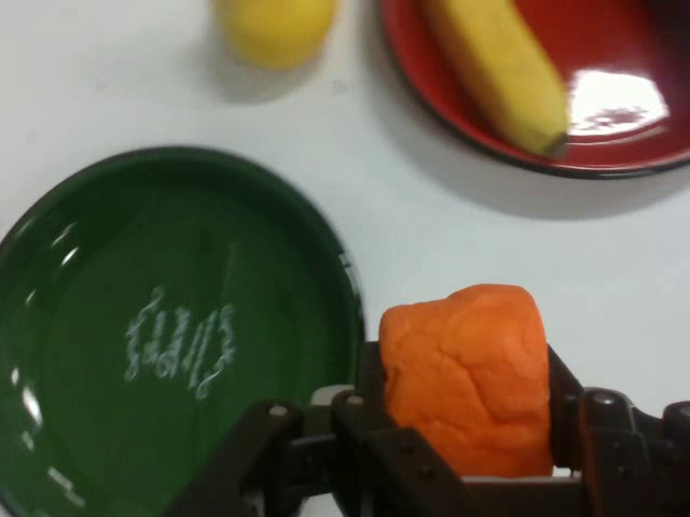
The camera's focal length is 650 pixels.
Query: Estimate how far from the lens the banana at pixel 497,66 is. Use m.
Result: It's roughly 0.344 m from the lens.
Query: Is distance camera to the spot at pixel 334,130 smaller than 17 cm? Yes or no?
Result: No.
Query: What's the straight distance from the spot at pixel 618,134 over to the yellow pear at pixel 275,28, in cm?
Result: I'd say 19.9 cm.
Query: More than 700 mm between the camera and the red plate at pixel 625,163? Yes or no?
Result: No.
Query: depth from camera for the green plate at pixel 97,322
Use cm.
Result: 36.9 cm from the camera.
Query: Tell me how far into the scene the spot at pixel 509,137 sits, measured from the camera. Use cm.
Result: About 34.7 cm from the camera.
